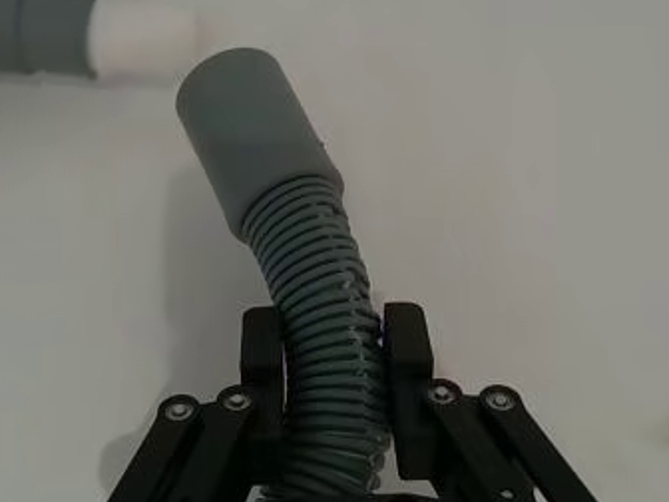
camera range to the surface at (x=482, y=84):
0.212 m
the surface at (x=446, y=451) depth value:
0.145 m
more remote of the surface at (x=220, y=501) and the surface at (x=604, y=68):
the surface at (x=604, y=68)
